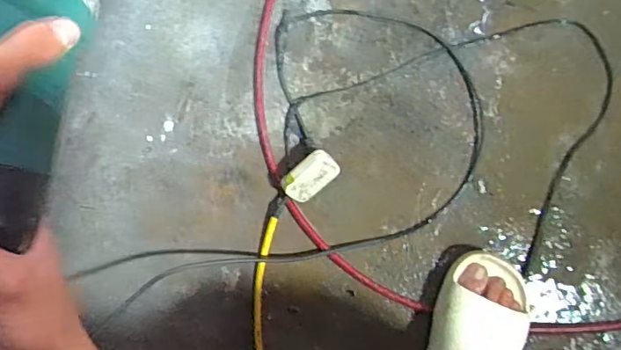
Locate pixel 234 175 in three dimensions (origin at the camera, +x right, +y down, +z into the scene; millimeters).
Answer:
(-119, 1, 791)

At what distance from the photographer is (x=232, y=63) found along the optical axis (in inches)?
32.06

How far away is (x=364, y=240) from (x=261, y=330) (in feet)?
0.668

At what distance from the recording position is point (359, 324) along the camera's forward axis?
2.456ft

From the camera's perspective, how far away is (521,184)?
81.7cm

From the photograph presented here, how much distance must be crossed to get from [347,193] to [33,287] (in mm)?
510

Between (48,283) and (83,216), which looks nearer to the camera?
(48,283)

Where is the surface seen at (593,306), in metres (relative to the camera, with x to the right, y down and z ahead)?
(0.395, 0.183, 0.708)

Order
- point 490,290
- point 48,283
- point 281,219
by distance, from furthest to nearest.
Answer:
1. point 281,219
2. point 490,290
3. point 48,283

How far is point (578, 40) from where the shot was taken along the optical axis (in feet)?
2.380

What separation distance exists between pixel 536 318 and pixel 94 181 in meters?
0.692

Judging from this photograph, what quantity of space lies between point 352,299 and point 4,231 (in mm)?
526

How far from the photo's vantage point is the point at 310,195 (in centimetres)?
75.6

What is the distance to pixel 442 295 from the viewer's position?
0.713 m

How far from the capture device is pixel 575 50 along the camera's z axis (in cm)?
72.4

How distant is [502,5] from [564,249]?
39.6 centimetres

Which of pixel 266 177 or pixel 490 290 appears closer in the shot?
pixel 490 290

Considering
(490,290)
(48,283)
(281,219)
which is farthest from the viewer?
(281,219)

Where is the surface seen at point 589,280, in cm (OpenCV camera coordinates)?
(38.4, 14.5, 69.8)

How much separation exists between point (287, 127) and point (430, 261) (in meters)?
0.296

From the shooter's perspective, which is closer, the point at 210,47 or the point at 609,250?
the point at 609,250

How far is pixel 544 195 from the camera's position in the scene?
0.746 m

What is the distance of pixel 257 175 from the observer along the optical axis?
78.2 cm
